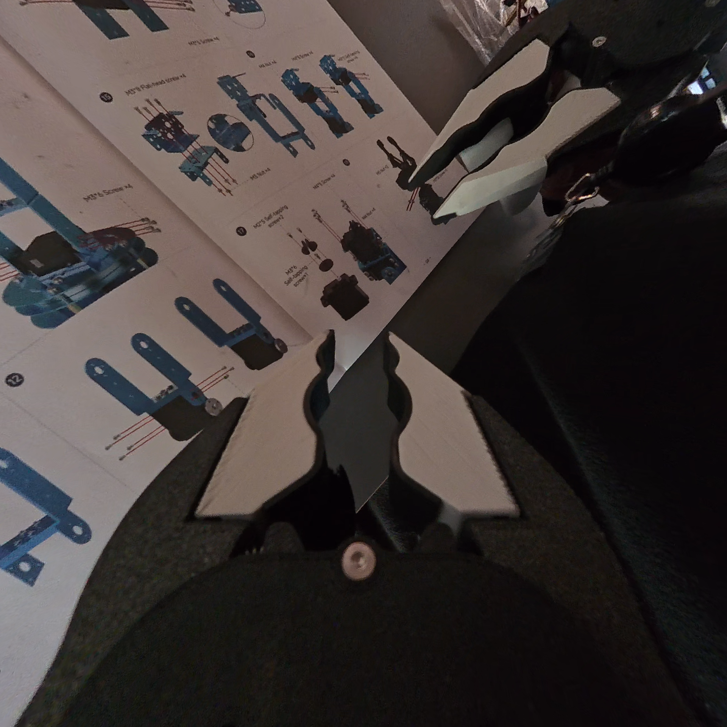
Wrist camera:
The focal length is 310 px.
In the depth comparison of the point at (294, 420) and the large open assembly manual at (118, 236), the closer one is the point at (294, 420).
When the point at (465, 308) and the point at (725, 224) are compared by camera distance, the farther is the point at (465, 308).
In camera coordinates, the point at (489, 142) has a depth of eight inches.
In camera coordinates, the point at (612, 30) has a depth of six inches.
Compared with the point at (465, 441), the point at (495, 315) is farther from the lens by seven inches.
